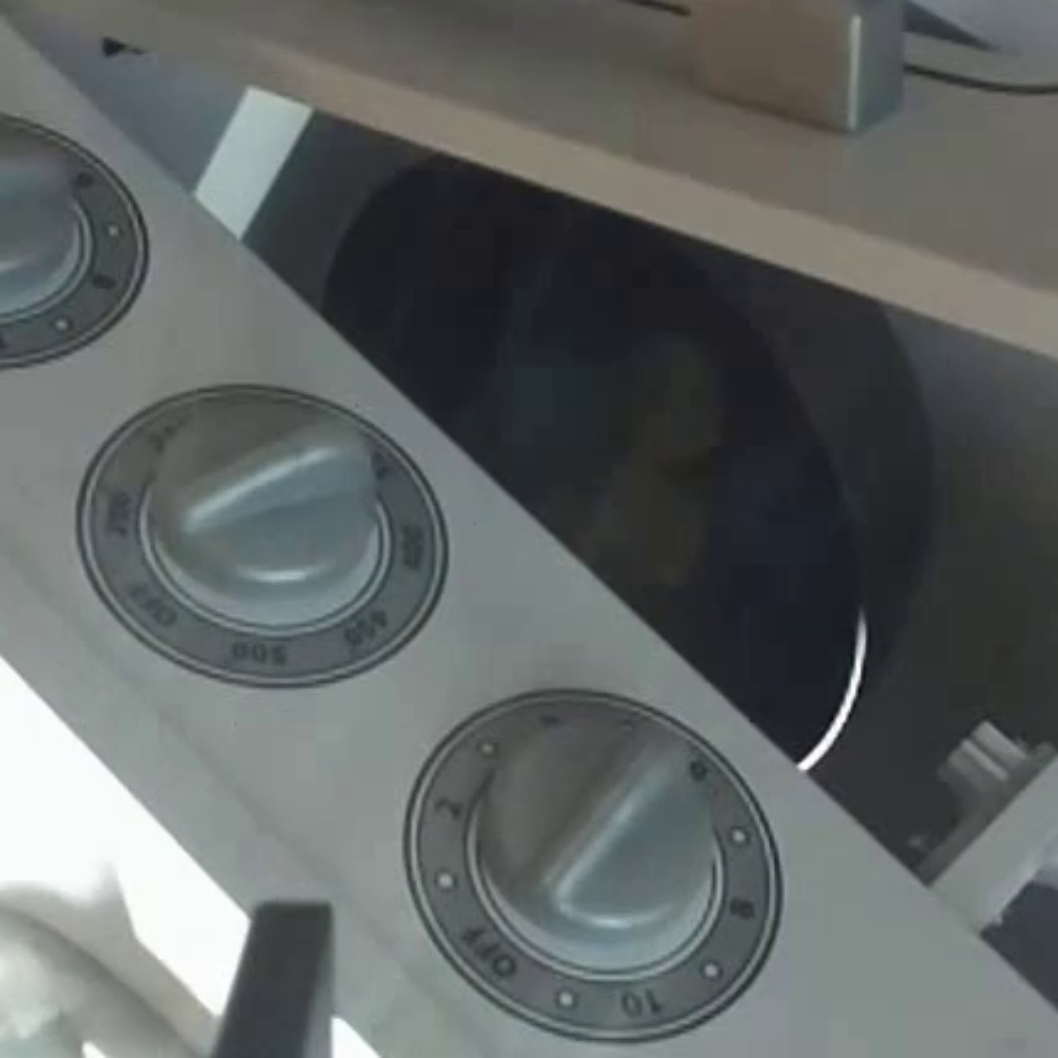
the numbered control knob at pixel (588,834) grip opening: 5.5 centimeters.
distance from camera to the numbered control knob at pixel (588,834): 26.2 centimeters.
